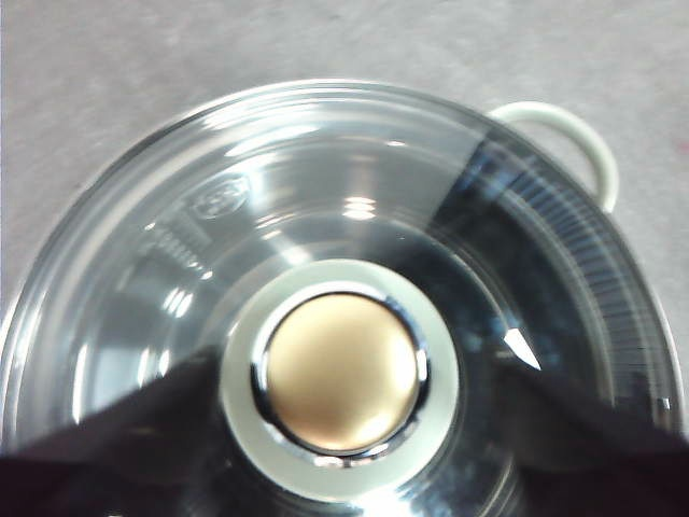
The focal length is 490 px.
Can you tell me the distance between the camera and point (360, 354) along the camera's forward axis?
0.11m

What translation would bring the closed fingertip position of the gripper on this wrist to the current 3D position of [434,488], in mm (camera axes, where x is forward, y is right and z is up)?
(6, 23, -38)

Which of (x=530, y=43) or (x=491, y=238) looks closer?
(x=491, y=238)

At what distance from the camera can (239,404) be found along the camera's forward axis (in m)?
0.11

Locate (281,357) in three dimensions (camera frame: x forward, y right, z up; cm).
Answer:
(11.3, -1.6, -2.3)

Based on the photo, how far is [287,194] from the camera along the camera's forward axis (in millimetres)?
190

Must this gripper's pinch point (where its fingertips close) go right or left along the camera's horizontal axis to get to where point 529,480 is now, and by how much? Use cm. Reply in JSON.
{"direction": "right", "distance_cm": 3.8}

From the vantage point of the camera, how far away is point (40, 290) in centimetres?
14.6

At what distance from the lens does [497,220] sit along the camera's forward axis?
18.7 centimetres

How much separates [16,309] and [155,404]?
0.08m

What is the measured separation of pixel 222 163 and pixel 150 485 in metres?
0.12

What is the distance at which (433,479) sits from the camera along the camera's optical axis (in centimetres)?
14.2

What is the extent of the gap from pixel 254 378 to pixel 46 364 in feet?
0.25

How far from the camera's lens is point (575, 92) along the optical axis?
1.220 feet

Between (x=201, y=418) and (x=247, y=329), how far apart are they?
0.02 metres

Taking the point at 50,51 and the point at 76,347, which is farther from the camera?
the point at 50,51

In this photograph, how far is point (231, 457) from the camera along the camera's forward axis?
4.88 inches

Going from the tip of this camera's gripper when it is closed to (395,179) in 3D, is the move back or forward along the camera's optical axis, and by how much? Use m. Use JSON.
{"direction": "forward", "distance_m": 0.058}

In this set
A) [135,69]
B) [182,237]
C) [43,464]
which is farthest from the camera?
[135,69]

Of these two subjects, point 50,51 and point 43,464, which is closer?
point 43,464

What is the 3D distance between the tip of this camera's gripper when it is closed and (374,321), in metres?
0.02

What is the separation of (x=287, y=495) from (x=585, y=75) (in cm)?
37.4

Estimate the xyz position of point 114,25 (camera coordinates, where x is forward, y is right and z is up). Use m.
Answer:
(0.382, -0.185, 0.182)

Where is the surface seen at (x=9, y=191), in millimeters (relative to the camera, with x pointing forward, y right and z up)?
(348, -244, 48)

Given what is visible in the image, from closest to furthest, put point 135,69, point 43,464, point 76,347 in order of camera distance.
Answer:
point 43,464, point 76,347, point 135,69

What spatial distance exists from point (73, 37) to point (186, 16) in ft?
0.29

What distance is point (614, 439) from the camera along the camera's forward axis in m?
0.08
